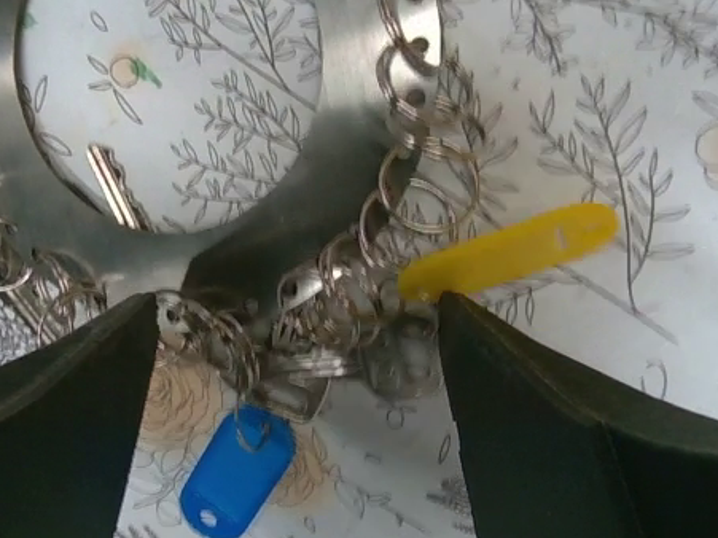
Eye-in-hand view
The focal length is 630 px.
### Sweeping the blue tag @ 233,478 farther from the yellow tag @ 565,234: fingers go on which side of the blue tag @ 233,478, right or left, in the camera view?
Right

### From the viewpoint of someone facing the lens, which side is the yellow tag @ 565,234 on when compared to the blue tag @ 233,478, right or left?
Left

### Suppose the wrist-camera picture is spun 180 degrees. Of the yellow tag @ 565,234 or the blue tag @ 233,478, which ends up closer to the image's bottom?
The yellow tag

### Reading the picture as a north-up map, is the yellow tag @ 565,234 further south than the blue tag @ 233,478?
No

